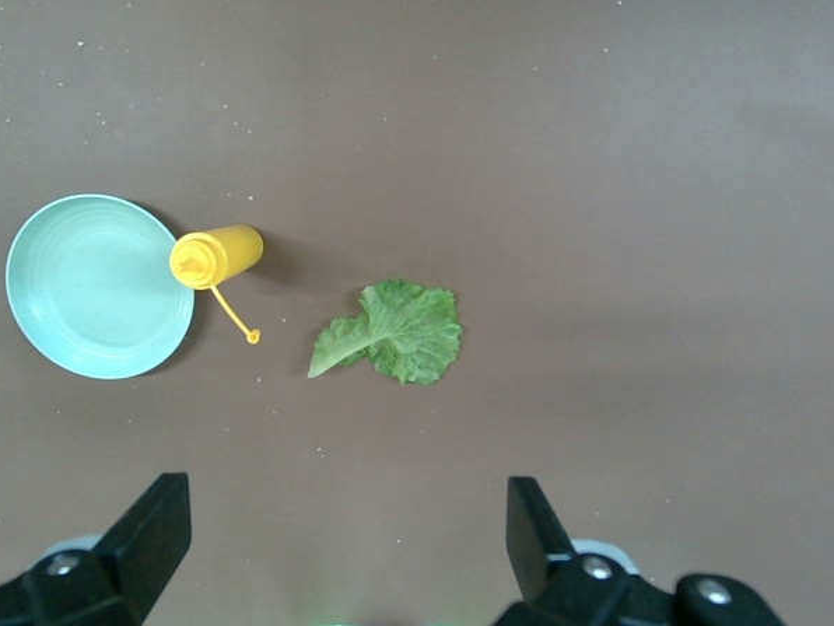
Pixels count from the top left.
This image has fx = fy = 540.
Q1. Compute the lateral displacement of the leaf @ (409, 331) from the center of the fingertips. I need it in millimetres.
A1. 35 to the right

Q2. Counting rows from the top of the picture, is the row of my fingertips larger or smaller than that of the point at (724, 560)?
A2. smaller

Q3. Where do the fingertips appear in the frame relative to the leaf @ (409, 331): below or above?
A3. below

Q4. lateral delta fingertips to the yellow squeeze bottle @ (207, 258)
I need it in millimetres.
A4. 133 to the left

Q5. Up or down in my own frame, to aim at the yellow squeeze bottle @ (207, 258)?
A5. up

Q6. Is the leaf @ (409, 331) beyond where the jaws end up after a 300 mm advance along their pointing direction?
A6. yes

